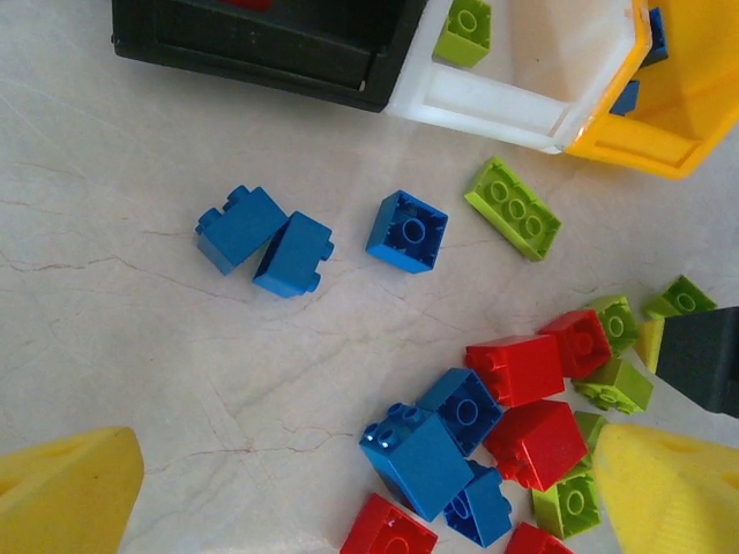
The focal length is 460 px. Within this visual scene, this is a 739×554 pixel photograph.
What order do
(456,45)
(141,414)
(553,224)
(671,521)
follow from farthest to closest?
(553,224) > (456,45) > (141,414) > (671,521)

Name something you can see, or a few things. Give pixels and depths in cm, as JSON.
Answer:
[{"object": "blue bricks", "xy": [422, 463], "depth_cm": 20.5}]

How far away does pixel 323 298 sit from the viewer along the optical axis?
0.753ft

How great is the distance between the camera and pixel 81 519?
0.246 ft

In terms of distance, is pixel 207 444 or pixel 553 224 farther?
pixel 553 224

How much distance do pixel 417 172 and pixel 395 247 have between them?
0.062 metres

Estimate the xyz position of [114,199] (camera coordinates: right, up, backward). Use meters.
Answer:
(-0.108, 0.034, -0.195)

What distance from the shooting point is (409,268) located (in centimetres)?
23.9

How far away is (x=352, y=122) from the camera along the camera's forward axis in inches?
9.81

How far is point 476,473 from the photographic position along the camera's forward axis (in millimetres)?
222

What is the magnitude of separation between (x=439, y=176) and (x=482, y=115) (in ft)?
0.138

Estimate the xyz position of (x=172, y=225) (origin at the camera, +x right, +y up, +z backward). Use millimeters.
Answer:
(-86, 24, -204)

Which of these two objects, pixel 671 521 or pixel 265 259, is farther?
pixel 265 259

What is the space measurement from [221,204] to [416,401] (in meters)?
0.142

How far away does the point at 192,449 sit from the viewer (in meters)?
0.195

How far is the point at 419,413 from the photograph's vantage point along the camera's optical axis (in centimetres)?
21.3

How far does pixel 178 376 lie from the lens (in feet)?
0.646
